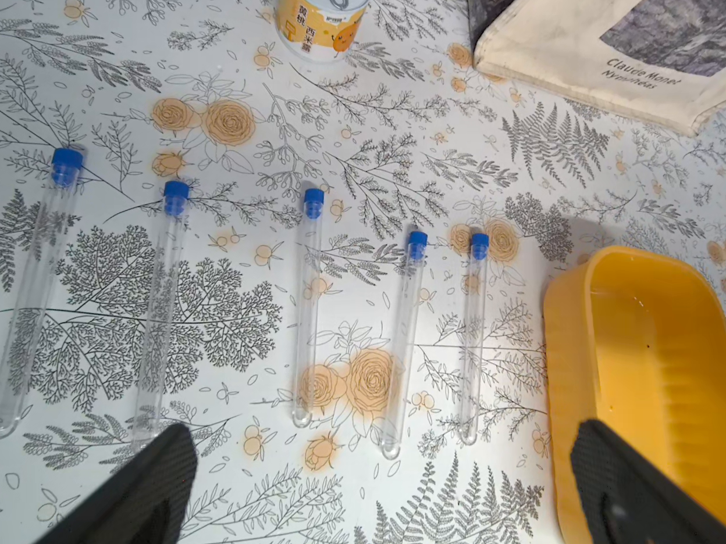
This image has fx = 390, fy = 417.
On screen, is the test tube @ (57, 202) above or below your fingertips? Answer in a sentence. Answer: In the photo, the test tube @ (57, 202) is above the fingertips.
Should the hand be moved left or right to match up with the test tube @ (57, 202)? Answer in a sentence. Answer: With respect to the fingers, the test tube @ (57, 202) is located on the left.
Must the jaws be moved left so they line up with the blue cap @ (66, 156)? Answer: Yes.
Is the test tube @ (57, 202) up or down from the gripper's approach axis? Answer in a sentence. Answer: In the gripper's frame, pointing straight at the test tube @ (57, 202) requires the gripper to move down.
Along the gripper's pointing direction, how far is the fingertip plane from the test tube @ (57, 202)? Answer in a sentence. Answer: Counting only the direction the gripper points, the test tube @ (57, 202) is ahead of the jaw tips by 17 cm.
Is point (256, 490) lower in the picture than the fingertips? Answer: Yes.
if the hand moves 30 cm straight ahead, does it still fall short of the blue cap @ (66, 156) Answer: No.
